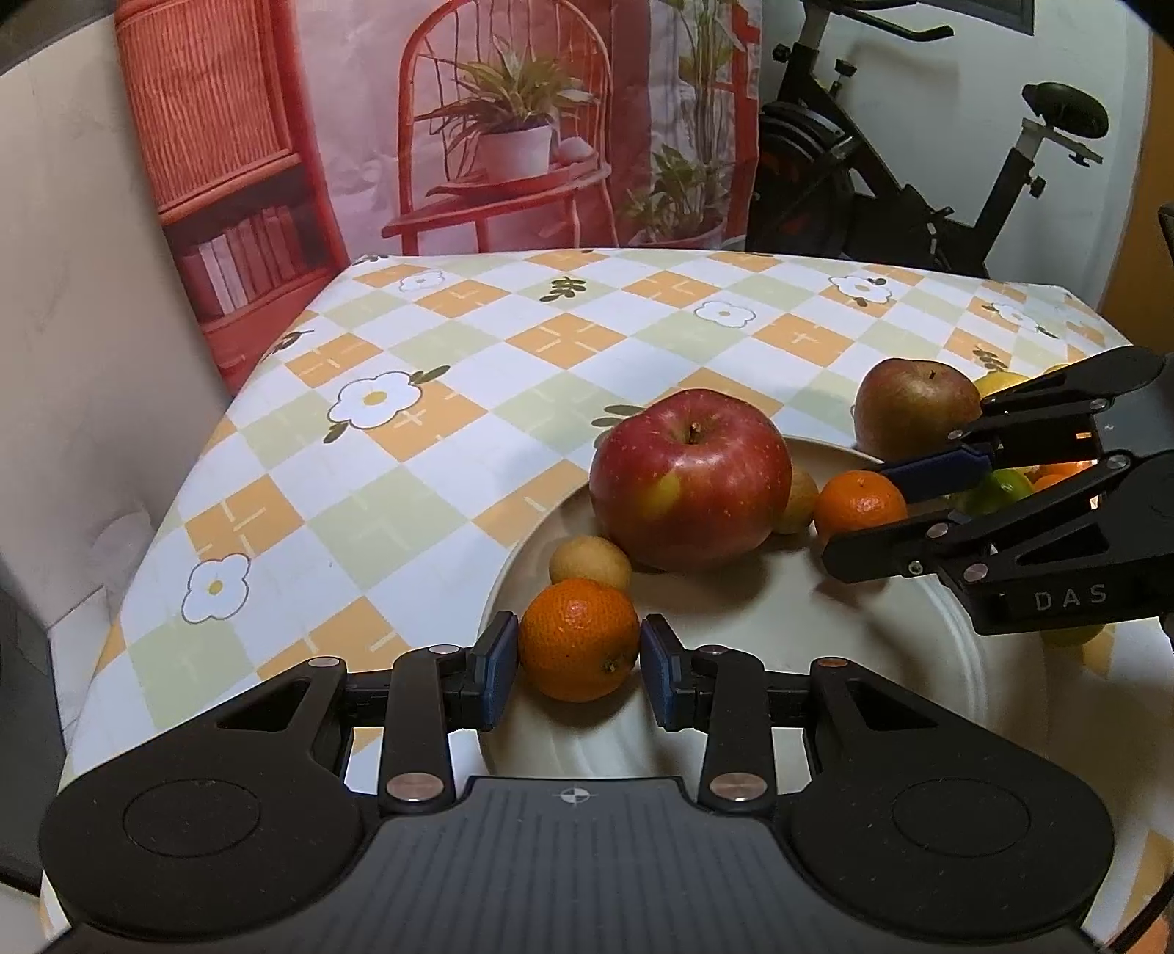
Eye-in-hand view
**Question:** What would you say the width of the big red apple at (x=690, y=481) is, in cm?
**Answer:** 6.8 centimeters

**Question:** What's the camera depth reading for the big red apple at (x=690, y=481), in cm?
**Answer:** 16.2 centimeters

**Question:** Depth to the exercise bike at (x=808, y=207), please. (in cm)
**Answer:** 119.1 centimeters

